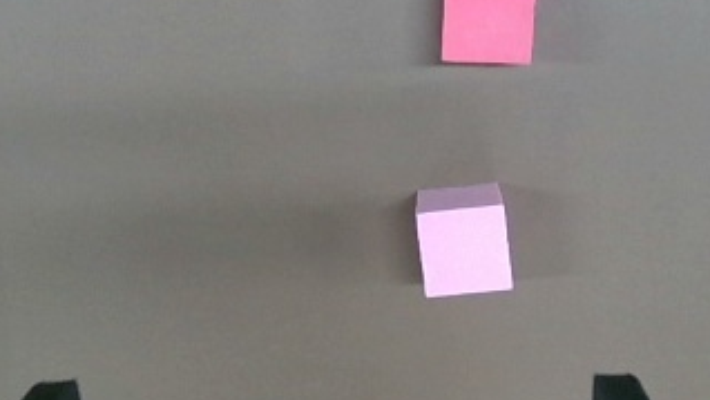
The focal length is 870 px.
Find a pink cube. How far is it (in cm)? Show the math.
Pixel: (463, 231)
Endpoints: (458, 189), (469, 291)
Span in pixels = √((469 − 458)² + (291 − 189)²) = 103 px
Physical span ≈ 7.1 cm
Depth = focal length × physical span ÷ span in pixels = 870 × 7.1 ÷ 103 = 60.0 cm
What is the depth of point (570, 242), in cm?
64.4
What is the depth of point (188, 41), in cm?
64.5
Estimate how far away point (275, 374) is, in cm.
67.2
